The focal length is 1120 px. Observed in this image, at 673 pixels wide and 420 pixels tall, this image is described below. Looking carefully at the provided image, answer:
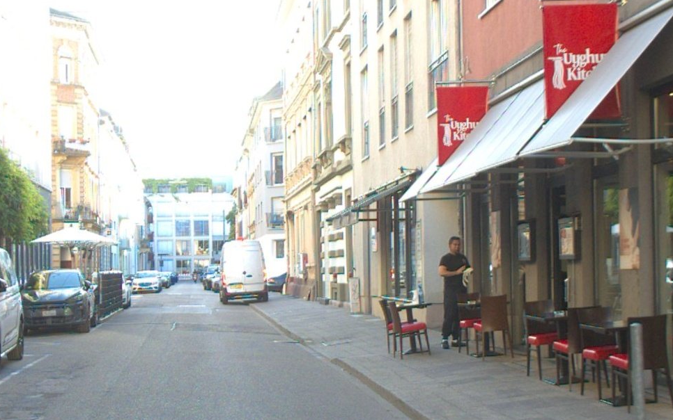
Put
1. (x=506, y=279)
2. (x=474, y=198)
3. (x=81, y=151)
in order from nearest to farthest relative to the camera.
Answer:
(x=506, y=279)
(x=474, y=198)
(x=81, y=151)

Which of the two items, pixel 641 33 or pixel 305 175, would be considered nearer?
pixel 641 33

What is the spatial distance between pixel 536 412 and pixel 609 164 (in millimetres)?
3685

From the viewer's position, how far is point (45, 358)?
19.5 meters

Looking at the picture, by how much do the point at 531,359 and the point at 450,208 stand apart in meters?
8.34

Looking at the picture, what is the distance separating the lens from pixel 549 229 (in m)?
15.8

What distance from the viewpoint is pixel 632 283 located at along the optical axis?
40.9 ft

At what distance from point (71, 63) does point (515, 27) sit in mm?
58180

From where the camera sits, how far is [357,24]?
107ft

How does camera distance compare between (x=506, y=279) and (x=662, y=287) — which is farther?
(x=506, y=279)

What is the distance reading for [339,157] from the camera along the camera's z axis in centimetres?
3677

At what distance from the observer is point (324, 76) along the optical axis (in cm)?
3982

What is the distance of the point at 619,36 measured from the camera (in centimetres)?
1254

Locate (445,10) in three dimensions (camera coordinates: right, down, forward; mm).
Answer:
(2060, -3627, 21925)

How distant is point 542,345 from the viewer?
44.1ft

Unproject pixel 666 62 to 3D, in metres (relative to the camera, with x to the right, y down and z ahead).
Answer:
(3.26, -1.39, 11.61)

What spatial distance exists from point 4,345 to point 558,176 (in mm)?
8501

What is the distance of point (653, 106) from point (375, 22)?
17795 millimetres

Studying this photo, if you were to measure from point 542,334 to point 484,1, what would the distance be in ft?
22.1

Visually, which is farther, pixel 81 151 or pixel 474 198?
pixel 81 151

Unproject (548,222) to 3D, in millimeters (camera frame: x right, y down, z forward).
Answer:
(2892, 171, 15773)

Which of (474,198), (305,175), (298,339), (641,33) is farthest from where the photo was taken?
(305,175)

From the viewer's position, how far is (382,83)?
28895 mm
